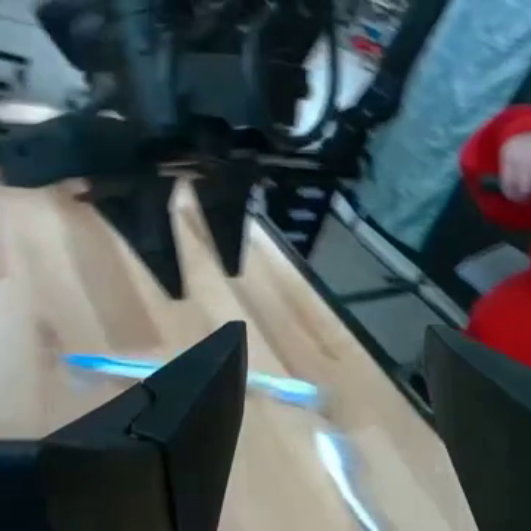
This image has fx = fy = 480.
Question: to get to the plastic-wrapped toothbrush at pixel (291, 391), which way does the gripper go and how far on each axis
Answer: left: 15 millimetres, then down: 161 millimetres, then forward: 220 millimetres

